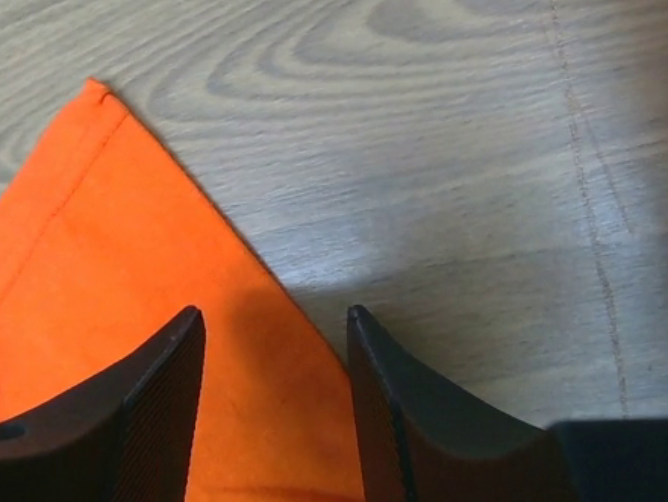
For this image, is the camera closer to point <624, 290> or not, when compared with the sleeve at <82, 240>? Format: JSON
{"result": true}
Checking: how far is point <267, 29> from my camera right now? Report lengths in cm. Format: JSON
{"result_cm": 15.8}
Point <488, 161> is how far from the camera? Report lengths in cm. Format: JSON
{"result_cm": 14.4}
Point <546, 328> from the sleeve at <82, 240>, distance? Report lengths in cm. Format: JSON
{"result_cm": 13.1}
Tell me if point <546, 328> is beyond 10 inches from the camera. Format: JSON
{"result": false}
